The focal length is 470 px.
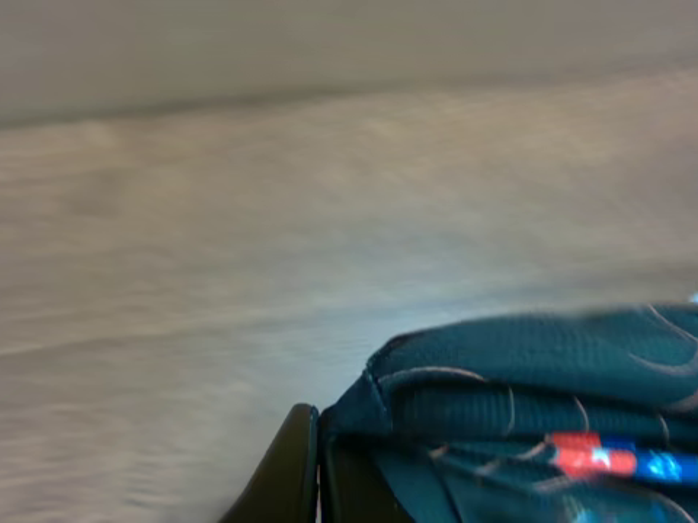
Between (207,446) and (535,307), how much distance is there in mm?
193

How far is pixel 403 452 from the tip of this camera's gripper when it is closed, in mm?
155

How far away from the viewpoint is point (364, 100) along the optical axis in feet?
1.121

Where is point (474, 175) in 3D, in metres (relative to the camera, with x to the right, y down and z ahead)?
(0.082, -0.057, 0.315)

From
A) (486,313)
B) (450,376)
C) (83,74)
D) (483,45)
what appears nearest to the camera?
(450,376)

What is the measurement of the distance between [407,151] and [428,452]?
0.623 feet

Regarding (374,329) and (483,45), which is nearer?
(374,329)

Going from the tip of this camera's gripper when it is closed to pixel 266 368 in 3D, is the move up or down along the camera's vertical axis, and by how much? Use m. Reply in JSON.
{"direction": "down", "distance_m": 0.023}

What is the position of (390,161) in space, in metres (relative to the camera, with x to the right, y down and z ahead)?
(0.027, -0.066, 0.317)

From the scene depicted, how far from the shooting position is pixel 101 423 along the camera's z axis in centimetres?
23.4

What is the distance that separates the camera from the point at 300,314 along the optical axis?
0.265 metres

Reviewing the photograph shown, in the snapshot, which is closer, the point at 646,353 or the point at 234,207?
the point at 646,353

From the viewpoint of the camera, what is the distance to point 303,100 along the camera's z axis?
0.339 metres

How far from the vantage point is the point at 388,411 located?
238 mm

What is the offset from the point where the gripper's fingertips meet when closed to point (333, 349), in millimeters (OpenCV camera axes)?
(-2, 14, 162)

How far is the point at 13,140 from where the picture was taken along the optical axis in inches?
12.39

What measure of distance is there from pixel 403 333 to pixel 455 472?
7.4 cm

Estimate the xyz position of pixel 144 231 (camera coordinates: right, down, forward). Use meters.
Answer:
(-0.127, -0.019, 0.285)

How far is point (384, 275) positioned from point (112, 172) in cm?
19.2

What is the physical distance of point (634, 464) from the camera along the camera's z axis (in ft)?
0.768

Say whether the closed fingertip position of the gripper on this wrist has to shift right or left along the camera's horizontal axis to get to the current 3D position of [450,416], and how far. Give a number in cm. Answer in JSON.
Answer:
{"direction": "right", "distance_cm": 5.6}

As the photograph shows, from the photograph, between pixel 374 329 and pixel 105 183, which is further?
pixel 105 183

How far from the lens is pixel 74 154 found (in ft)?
1.019

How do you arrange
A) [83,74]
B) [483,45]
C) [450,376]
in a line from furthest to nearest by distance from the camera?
[483,45] > [83,74] > [450,376]

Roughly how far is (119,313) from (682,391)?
302 millimetres

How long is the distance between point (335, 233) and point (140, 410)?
14.7cm

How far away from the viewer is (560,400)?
0.806 ft
